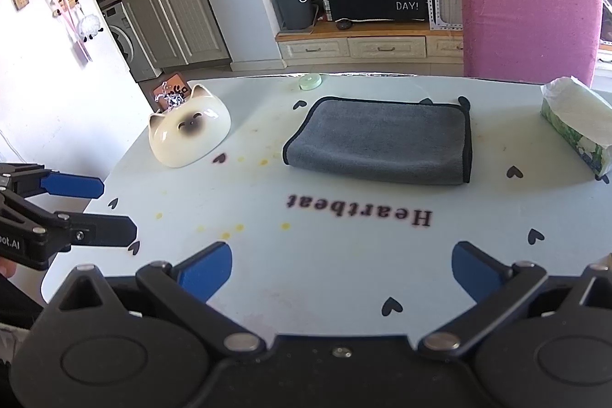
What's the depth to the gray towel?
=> 56.6 cm
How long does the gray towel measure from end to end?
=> 30.4 cm
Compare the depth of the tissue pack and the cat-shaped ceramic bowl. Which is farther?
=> the cat-shaped ceramic bowl
